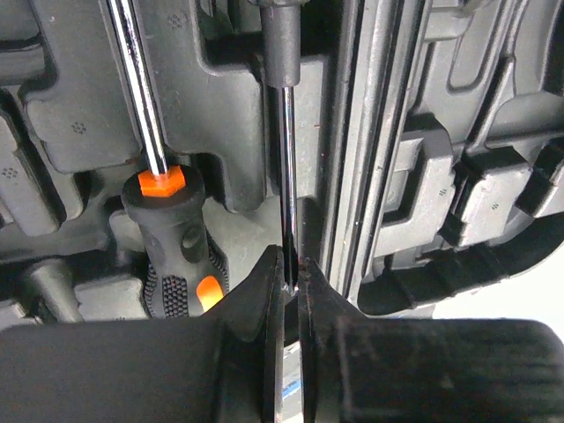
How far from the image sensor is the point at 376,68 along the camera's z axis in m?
0.110

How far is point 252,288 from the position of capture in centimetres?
9.9

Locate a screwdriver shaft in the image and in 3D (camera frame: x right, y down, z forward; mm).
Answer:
(286, 167), at (2, -14, 118)

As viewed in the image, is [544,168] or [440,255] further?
[440,255]

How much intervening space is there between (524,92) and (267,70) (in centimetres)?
12.4

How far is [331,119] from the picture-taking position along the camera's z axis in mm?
117

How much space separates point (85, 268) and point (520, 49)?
0.605 feet

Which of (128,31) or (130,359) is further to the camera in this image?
(128,31)

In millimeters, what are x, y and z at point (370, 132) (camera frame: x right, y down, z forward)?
(29, -26, 123)

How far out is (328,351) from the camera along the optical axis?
4.5 cm

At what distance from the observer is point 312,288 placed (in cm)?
10.1

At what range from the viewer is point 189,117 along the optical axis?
10.7 centimetres

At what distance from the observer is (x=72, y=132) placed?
0.099 meters

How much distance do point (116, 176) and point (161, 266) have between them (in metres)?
0.033

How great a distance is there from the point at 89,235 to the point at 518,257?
0.226 meters

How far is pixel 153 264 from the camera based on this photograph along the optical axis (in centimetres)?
13.5

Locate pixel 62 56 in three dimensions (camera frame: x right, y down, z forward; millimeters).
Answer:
(-50, -35, 88)

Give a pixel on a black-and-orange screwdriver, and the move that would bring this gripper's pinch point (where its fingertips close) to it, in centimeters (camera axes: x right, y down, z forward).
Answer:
[175, 242], offset (-3.8, -0.9, -2.5)

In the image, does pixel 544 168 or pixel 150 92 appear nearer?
pixel 150 92
